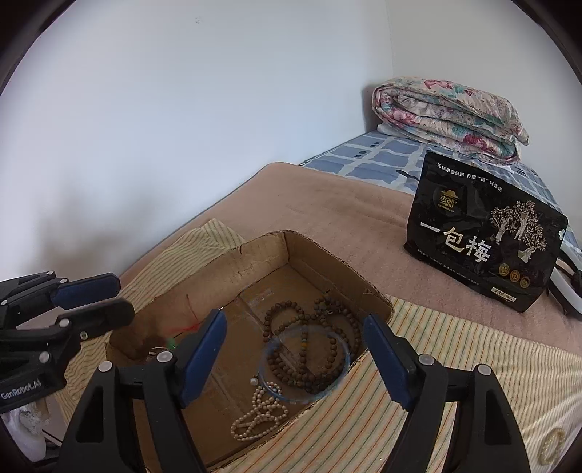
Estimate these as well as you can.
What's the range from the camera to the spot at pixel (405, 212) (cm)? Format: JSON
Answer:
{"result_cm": 37.6}
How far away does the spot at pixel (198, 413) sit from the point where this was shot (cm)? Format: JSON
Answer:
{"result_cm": 16.7}
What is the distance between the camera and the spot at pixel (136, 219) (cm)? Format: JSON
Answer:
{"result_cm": 35.4}
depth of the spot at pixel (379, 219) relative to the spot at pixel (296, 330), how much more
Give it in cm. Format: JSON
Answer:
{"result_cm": 14.4}
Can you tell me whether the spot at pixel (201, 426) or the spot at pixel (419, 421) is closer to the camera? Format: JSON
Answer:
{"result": "spot at pixel (419, 421)"}
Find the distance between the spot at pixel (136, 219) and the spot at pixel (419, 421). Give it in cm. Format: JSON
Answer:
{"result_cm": 47.2}
